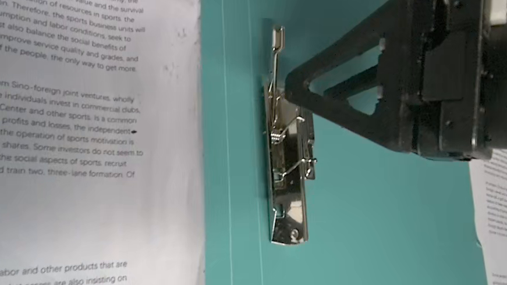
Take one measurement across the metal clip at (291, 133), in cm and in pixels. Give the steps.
Physical size ~ 3.2 cm
Endpoints: (265, 135), (313, 133)
Size in the image = sqrt((313 - 265)**2 + (135 - 133)**2) = 48 px
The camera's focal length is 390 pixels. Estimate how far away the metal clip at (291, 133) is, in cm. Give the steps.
Depth = focal length * physical size / size in the image = 390 * 3.2 / 48 = 26.0 cm
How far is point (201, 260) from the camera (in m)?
0.22
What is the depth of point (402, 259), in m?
0.30
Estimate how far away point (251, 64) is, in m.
0.26
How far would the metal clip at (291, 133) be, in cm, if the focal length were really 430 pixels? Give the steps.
Depth = focal length * physical size / size in the image = 430 * 3.2 / 48 = 28.7 cm
